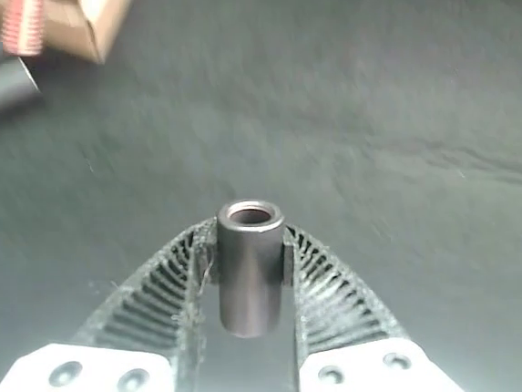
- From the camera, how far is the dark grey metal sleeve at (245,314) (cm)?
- I'd estimate 12.6 centimeters.
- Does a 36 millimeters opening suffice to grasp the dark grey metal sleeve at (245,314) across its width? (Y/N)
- Y
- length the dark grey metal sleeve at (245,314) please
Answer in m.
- 0.042 meters end to end.
